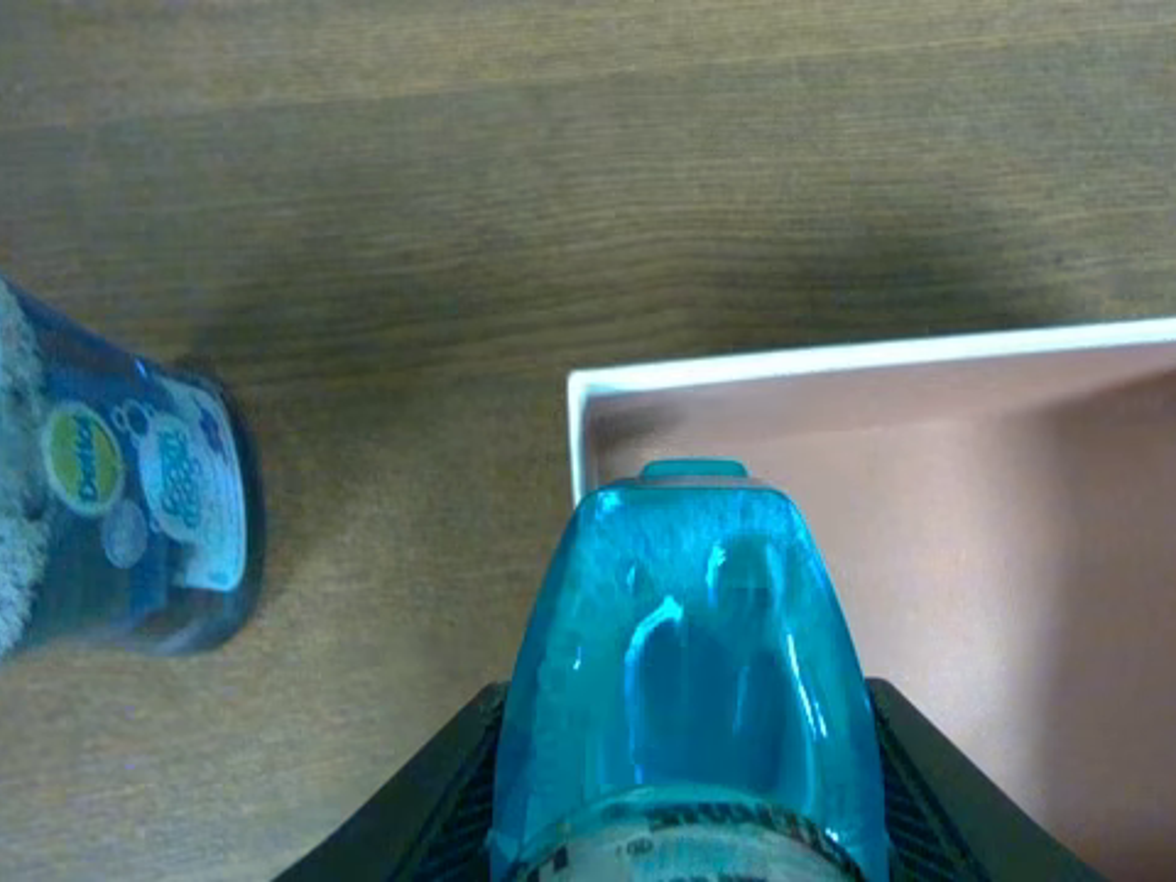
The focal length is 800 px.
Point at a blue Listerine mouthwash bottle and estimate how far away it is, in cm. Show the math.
Pixel: (689, 743)
Endpoints: (514, 669), (857, 672)
Apparent size = √((857 - 514)² + (672 - 669)²) = 343 px
Actual size ≈ 3.6 cm
Distance from the camera = focal length × actual size / apparent size = 800 × 3.6 / 343 = 8.4 cm
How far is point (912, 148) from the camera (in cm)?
28.1
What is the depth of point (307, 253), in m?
0.262
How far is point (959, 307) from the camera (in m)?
0.270
